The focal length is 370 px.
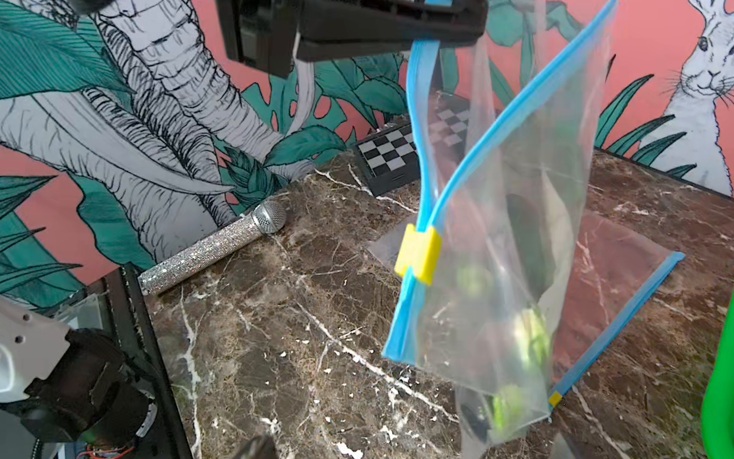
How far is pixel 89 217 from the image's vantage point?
2.137ft

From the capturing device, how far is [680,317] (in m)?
0.377

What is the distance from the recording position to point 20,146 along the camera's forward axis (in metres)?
0.572

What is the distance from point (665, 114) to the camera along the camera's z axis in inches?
19.98

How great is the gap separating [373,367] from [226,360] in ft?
0.662

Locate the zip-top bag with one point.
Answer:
(510, 252)

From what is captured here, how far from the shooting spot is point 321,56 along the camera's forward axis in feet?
0.450

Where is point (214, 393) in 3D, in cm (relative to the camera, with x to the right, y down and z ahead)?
(-18.4, 18.9, 48.1)

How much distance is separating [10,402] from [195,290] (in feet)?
0.866

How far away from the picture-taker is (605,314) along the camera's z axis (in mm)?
404

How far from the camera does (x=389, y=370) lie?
43.5 centimetres

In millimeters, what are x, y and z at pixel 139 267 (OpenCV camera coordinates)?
(-406, 64, 728)

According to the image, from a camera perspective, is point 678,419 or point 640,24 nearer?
point 678,419

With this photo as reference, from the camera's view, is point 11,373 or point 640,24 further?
point 640,24

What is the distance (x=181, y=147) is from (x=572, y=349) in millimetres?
660

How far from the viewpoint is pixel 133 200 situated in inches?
26.47

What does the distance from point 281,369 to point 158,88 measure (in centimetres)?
44.8

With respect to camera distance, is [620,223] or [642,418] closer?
[642,418]
